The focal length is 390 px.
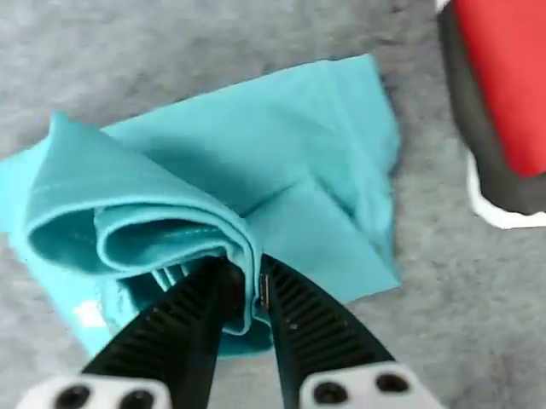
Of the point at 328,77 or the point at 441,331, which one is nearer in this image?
the point at 328,77

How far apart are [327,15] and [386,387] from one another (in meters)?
0.183

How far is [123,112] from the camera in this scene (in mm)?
202

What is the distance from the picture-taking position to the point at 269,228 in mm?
200

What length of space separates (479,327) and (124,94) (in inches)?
10.06

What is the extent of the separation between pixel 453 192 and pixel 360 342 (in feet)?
0.567

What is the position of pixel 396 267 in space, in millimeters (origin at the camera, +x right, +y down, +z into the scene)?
(81, 41, 236)

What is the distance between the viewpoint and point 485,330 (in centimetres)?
25.1

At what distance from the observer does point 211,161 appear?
0.194 meters

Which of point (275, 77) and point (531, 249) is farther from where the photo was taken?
point (531, 249)

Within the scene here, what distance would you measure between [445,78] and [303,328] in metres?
0.181

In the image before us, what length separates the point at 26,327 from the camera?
0.725 ft

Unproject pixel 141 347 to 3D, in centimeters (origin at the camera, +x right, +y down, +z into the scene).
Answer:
(-2.7, 3.3, 8.7)

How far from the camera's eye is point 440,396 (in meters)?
0.257

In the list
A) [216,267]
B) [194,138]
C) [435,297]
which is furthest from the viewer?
[435,297]

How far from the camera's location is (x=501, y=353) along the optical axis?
0.256 m

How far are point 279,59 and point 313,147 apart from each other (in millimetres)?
50

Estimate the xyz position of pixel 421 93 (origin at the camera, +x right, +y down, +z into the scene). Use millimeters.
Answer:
(87, -59, 215)

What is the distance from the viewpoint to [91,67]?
19.6 cm

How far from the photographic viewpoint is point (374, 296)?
9.37 inches

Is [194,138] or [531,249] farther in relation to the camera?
[531,249]

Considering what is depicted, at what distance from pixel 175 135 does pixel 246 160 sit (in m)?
0.037

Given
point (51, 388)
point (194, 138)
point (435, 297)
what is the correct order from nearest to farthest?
point (51, 388) → point (194, 138) → point (435, 297)
